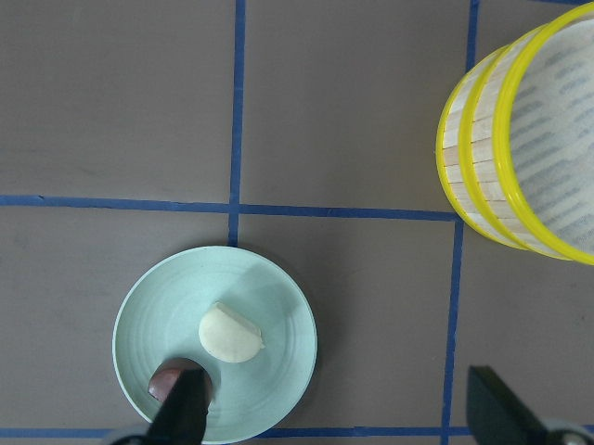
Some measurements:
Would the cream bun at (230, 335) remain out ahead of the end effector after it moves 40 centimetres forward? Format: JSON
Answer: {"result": false}
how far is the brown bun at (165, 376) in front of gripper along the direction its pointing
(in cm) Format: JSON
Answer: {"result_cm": 24.1}
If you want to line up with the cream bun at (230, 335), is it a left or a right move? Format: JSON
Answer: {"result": "left"}
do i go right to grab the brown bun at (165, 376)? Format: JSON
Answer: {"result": false}
